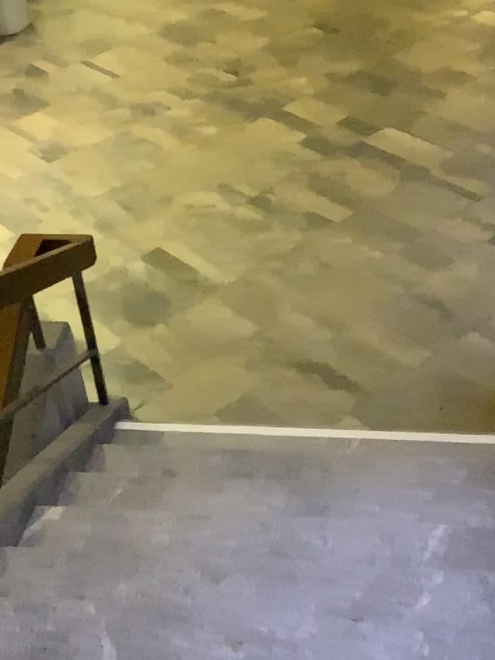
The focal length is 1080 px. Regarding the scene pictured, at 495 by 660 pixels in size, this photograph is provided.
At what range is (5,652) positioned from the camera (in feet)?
9.32

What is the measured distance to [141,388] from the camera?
192 inches

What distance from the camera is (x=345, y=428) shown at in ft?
15.4

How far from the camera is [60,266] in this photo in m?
3.81

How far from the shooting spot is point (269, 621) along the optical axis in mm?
3007

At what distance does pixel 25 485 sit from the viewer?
390 cm

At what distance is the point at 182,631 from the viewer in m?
2.96

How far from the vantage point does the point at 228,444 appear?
14.7ft
